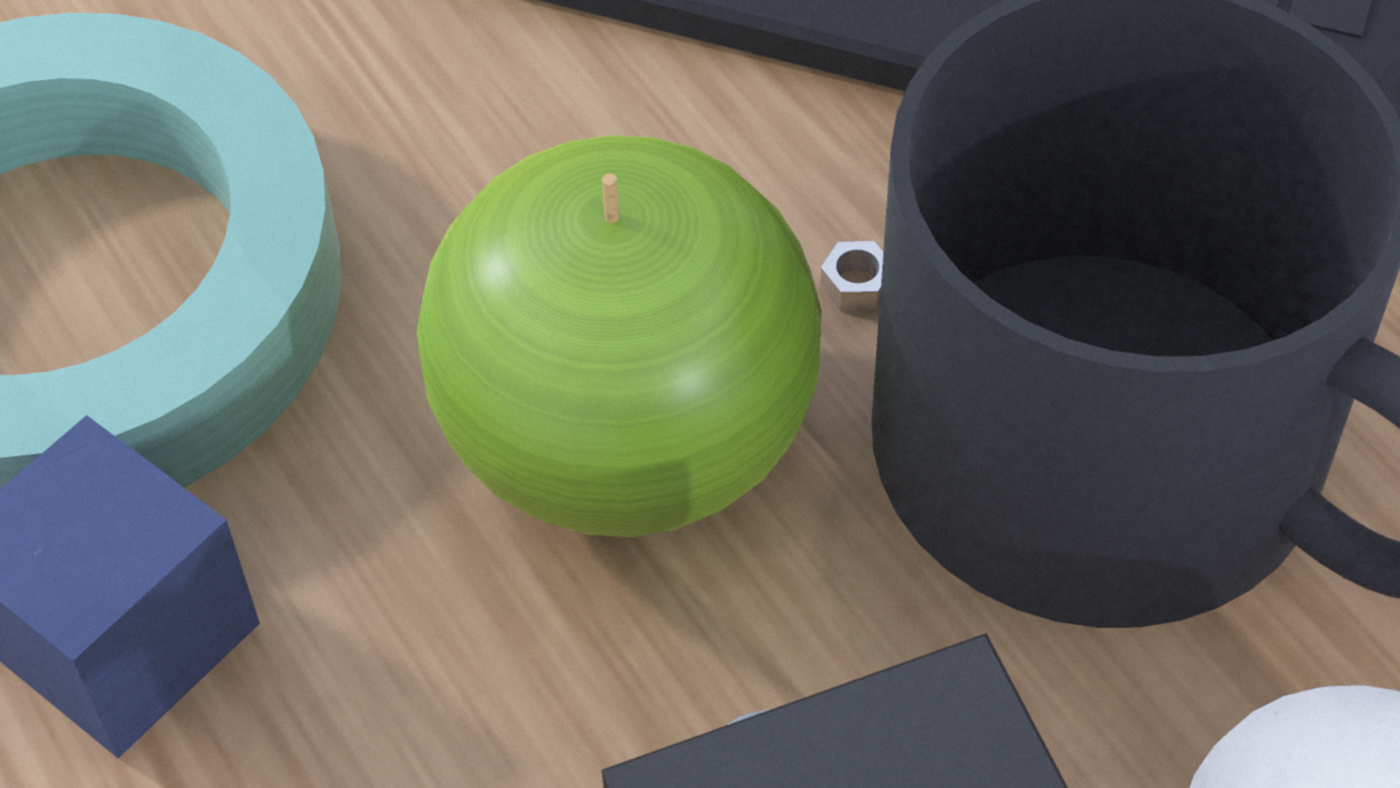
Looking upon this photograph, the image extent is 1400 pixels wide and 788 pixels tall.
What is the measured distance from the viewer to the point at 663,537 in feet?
1.528

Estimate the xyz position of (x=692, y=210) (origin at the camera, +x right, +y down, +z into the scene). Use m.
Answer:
(-0.001, -0.032, 0.426)

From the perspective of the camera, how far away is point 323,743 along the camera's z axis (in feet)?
1.449

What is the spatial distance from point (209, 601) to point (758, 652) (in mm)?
100

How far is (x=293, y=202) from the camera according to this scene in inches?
19.07

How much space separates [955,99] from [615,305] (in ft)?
0.248

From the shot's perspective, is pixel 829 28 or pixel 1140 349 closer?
pixel 1140 349

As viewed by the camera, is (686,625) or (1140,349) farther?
(1140,349)

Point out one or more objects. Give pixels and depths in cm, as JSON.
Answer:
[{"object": "block", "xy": [114, 585], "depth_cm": 42.0}]

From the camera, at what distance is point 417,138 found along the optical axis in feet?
1.725

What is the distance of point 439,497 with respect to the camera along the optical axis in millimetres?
472

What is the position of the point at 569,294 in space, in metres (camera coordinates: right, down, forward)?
(-0.022, -0.017, 0.417)

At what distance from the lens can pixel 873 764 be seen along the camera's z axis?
357mm

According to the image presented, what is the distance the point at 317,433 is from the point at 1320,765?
207 millimetres

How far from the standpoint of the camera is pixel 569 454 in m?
0.421

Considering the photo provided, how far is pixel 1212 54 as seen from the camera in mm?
445

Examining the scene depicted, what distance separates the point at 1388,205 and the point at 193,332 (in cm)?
22.1

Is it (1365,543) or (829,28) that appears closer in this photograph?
(1365,543)
